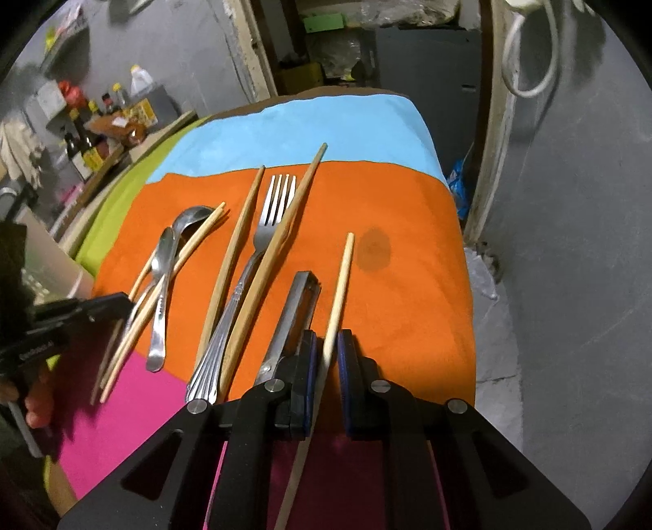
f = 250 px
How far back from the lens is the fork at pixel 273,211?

Its depth is about 18.3 cm.

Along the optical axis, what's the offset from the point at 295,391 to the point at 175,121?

47.4 cm.

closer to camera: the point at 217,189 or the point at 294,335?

The point at 294,335 is closer to the camera.

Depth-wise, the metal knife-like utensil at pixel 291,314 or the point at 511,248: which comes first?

The metal knife-like utensil at pixel 291,314 is the nearer one.

